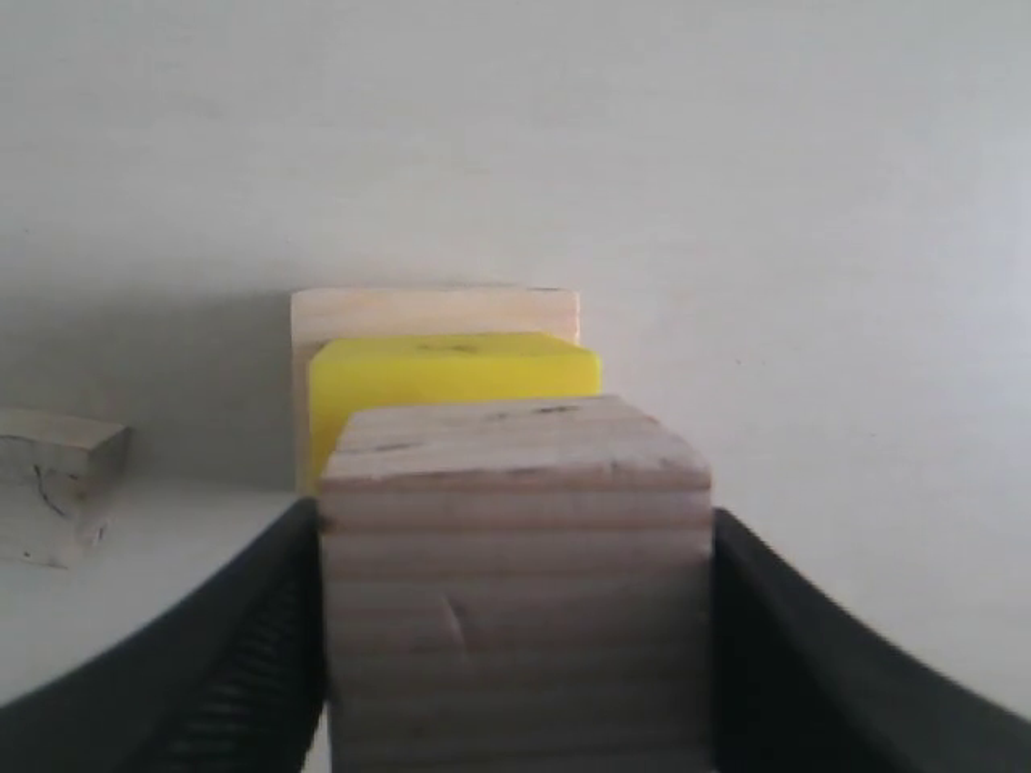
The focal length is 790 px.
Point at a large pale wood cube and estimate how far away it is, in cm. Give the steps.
Pixel: (517, 546)
Edges: (326, 591), (708, 574)
Apparent span = sqrt((708 - 326)^2 + (591 - 574)^2) = 382 px
Actual span ≈ 4.8 cm
Depth = focal length * actual span / apparent span = 790 * 4.8 / 382 = 9.9 cm
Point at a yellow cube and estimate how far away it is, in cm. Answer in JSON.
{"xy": [356, 374], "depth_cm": 15.8}
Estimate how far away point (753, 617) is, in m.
0.092
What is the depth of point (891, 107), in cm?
31.8
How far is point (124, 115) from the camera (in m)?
0.276
